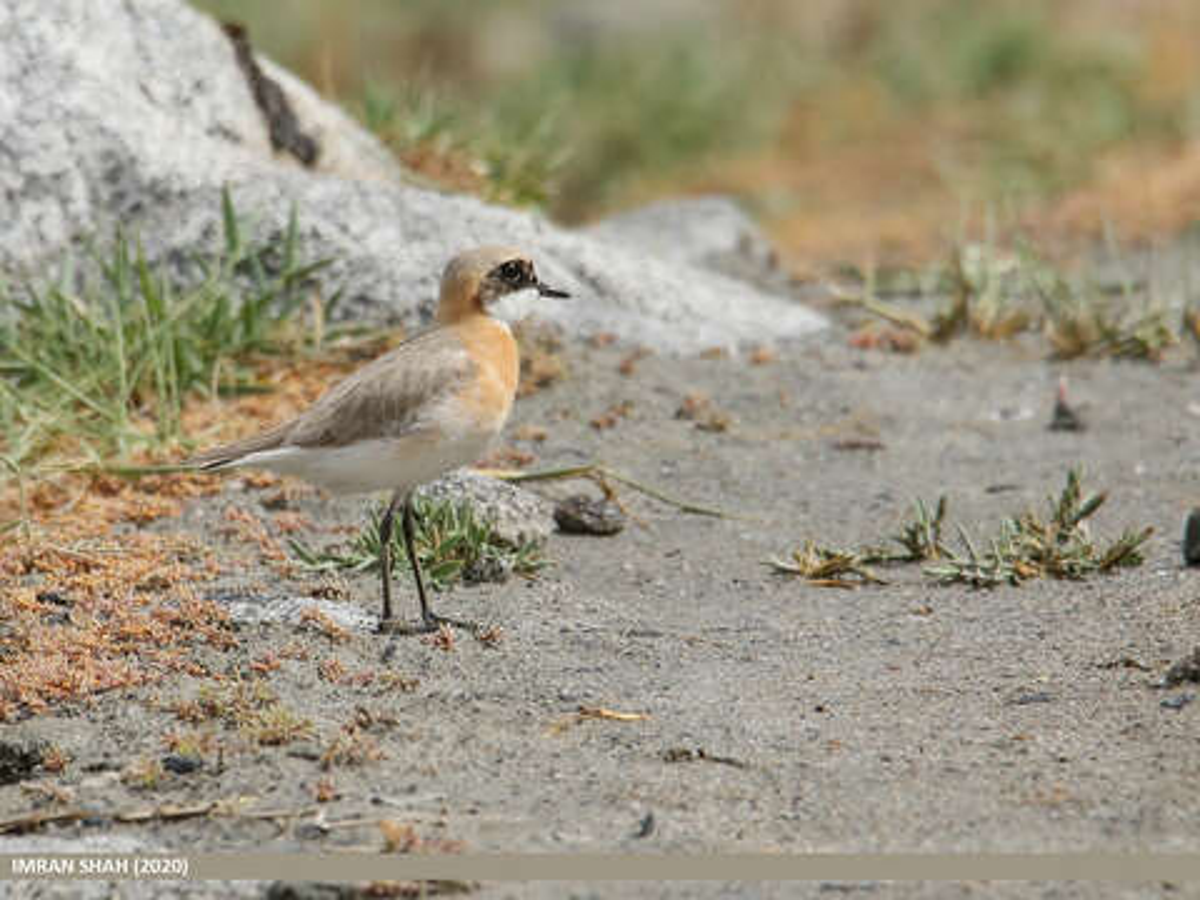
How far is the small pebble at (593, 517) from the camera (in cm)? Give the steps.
Edges: (553, 511), (625, 518)
Real size ~ 25.4 cm
Size in pixels = sqrt((625 - 553)**2 + (518 - 511)**2) = 72 px
Focal length ~ 3700 px
Depth = focal length * real size / size in pixels = 3700 * 25.4 / 72 = 1305.3 cm
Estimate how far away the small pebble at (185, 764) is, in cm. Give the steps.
Edges: (161, 763), (204, 763)
Real size ~ 10.4 cm
Size in pixels = 204 - 161 = 43 px
Depth = focal length * real size / size in pixels = 3700 * 10.4 / 43 = 894.9 cm
